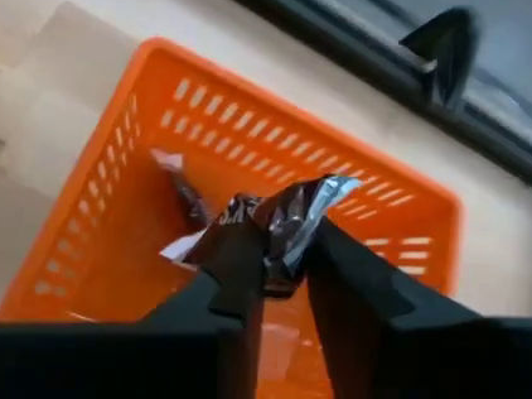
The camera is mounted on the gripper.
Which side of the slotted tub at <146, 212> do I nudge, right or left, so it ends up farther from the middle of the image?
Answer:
right
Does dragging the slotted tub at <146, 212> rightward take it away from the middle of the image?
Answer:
no
